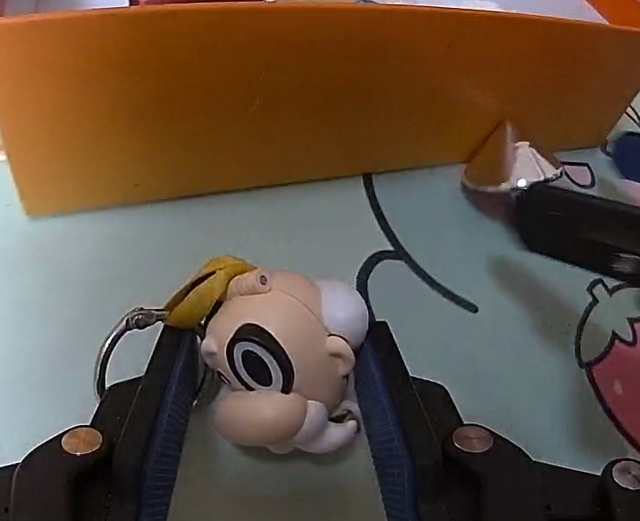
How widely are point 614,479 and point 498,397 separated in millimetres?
74

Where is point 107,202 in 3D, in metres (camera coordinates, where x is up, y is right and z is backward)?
(0.016, -0.060, -0.144)

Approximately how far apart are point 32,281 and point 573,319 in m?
0.17

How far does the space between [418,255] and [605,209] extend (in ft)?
0.20

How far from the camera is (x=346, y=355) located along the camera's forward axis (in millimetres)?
106

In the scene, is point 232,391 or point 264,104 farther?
point 264,104

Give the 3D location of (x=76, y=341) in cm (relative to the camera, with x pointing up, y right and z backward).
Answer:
(-2.1, -6.0, -12.6)

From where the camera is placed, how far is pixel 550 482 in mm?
76

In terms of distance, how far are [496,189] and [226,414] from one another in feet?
0.37

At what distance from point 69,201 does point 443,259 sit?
0.369ft

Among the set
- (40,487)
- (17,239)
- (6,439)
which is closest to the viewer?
(40,487)

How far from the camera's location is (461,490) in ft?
0.25

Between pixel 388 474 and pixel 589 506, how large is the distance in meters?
0.04

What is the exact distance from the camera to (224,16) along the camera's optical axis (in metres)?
0.10

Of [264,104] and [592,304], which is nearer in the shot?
[264,104]

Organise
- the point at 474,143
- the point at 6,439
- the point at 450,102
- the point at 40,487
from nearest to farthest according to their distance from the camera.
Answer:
1. the point at 40,487
2. the point at 6,439
3. the point at 450,102
4. the point at 474,143

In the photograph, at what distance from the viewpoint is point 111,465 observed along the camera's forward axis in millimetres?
75

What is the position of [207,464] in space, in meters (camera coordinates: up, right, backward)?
(-0.048, -0.025, -0.118)

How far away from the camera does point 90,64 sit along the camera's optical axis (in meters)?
0.10

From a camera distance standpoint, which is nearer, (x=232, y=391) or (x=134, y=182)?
(x=232, y=391)

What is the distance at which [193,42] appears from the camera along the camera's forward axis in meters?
0.11

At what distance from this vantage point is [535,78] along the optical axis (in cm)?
16.2

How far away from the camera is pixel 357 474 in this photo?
125mm
